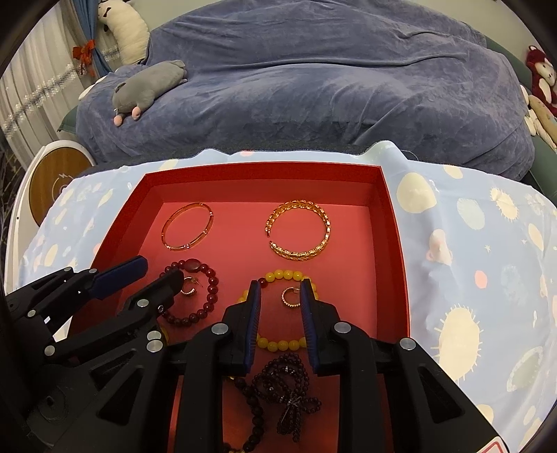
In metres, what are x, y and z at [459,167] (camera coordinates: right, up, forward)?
(0.262, 0.097, 0.223)

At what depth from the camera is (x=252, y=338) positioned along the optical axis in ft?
0.26

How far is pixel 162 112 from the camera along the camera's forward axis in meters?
0.67

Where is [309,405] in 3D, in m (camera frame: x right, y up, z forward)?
(0.020, -0.111, 0.107)

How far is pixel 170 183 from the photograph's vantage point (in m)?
0.21

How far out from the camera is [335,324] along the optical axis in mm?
78

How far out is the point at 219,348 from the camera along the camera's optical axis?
7.0 cm

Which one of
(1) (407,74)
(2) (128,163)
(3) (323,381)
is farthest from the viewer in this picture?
(1) (407,74)

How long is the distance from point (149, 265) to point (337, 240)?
0.601 ft

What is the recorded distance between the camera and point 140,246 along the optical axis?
0.665 feet

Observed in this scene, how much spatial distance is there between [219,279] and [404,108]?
2.315ft

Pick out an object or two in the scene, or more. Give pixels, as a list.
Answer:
- dark purple bead strand [282, 394]
- round yellow bead bracelet [282, 314]

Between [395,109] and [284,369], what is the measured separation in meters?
0.71

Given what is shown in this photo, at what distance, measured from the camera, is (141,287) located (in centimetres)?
17.5

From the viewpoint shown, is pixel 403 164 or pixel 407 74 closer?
pixel 403 164

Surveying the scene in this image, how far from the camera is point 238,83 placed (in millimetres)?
663

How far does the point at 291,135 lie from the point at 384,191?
58.4 centimetres

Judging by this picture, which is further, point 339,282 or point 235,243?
point 235,243
